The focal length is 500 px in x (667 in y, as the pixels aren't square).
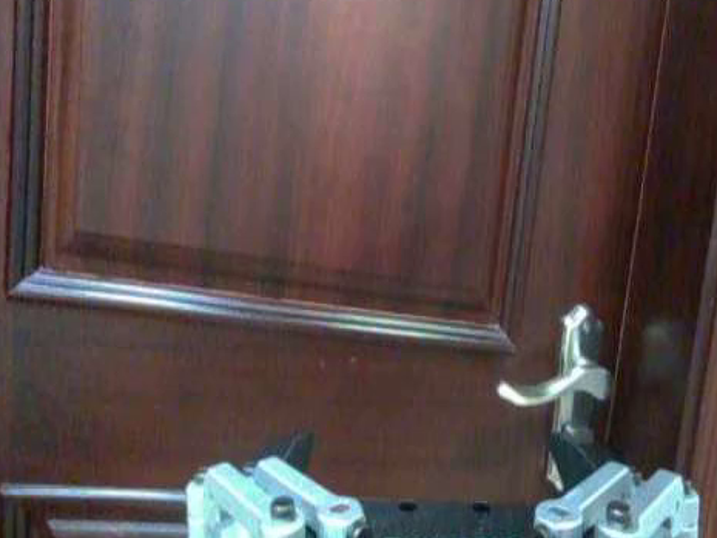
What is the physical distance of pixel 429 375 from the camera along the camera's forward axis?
48.4 cm

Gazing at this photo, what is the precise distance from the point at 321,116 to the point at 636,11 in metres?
0.32

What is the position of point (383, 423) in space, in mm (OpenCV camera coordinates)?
(26, 113, 485)

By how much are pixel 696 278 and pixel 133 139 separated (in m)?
0.49

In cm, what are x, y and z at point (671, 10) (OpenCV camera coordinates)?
(30.7, -19.1, 46.1)

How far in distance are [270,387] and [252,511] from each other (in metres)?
0.34

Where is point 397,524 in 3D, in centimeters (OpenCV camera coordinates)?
(1.1, 5.1, 13.2)

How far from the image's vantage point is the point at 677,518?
0.437ft

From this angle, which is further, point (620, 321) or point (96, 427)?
point (620, 321)

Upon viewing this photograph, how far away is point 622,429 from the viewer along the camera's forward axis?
48.1 cm

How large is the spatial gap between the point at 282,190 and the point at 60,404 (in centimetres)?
23.4

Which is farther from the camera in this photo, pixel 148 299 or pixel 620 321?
pixel 620 321

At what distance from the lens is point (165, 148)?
444mm

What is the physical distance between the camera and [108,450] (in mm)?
461

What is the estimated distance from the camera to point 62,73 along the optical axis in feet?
1.41

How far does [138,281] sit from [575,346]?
0.41m

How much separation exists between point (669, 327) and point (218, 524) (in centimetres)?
43.4

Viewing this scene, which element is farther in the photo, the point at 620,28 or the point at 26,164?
the point at 620,28

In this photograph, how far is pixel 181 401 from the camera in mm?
463

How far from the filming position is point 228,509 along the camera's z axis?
0.472 ft

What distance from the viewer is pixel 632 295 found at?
48.3cm
